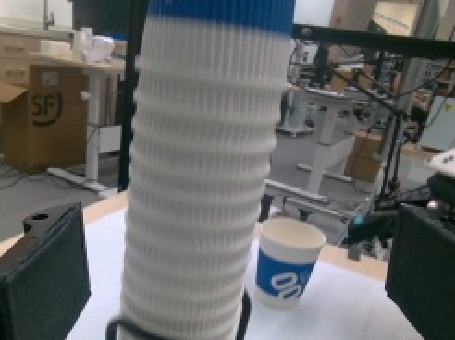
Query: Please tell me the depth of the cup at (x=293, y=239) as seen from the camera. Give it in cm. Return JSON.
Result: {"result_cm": 49}
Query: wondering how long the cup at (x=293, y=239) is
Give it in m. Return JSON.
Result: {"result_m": 0.11}
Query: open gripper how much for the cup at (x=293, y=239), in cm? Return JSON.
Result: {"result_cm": 6}
